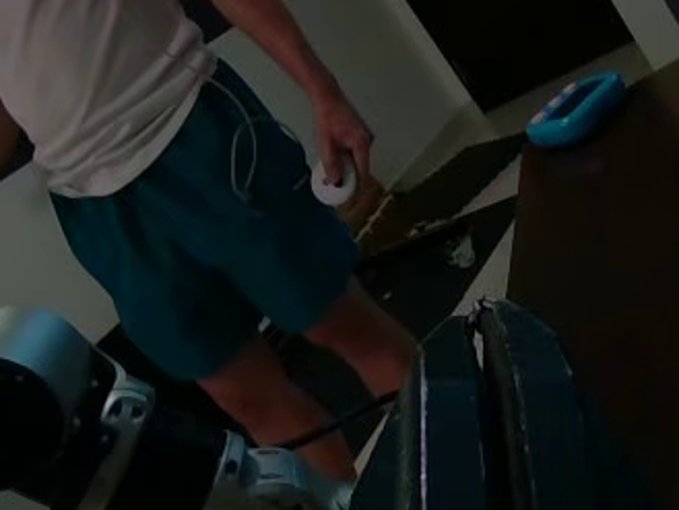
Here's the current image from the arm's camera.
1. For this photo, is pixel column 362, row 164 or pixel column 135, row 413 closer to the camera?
pixel column 135, row 413
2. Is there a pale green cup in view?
no
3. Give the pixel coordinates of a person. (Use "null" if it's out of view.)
column 60, row 15
